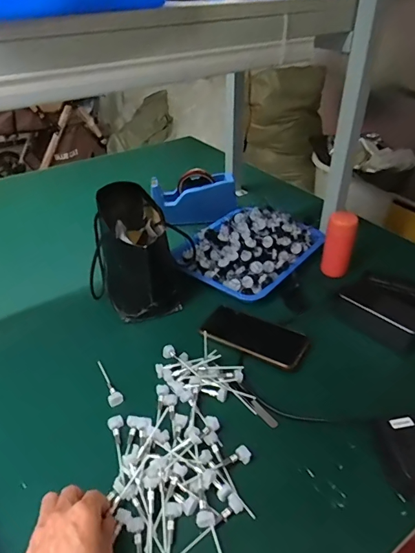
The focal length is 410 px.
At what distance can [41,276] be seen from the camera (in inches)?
49.40

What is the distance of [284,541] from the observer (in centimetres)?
42.7

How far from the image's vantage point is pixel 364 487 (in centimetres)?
47.5

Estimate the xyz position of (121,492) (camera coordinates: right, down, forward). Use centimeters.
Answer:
(-9.5, 23.8, 45.2)

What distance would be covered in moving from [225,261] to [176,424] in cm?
32.6

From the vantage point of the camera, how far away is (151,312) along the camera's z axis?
69.5 cm

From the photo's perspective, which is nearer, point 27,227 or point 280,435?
point 280,435

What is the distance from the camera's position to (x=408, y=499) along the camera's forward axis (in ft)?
1.495

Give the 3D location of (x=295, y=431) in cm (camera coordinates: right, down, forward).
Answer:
(11.3, 19.8, 52.4)

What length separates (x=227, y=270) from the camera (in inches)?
29.84

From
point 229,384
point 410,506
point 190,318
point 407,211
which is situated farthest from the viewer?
point 407,211

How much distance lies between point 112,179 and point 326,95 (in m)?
1.496

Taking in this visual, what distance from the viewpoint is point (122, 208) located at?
771mm

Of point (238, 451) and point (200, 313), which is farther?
point (200, 313)

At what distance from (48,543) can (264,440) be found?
26.5cm

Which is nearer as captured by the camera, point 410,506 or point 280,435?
point 410,506

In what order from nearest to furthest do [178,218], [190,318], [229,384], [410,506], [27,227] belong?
[410,506], [229,384], [190,318], [178,218], [27,227]

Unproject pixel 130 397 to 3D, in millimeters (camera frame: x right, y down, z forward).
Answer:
(-107, 168, 570)

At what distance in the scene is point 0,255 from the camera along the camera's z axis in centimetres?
120.1

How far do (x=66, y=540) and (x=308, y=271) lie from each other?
0.582m

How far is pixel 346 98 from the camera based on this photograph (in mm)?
718

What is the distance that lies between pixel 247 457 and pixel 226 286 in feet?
1.029
